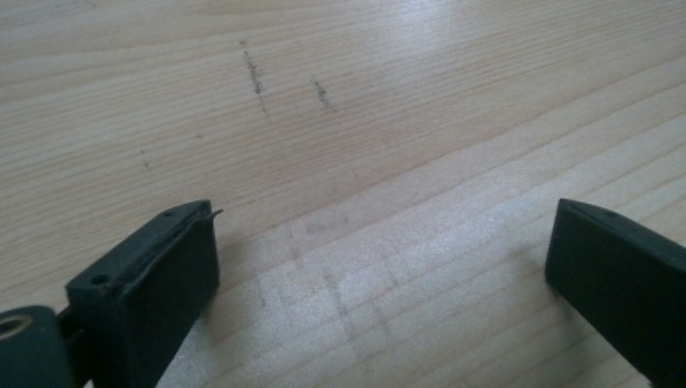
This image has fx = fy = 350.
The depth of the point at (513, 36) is 140 millimetres.
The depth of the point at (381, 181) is 111 millimetres.
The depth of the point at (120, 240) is 103 millimetres.
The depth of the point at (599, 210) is 75 millimetres.
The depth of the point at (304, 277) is 97 millimetres.
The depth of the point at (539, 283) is 96 millimetres.
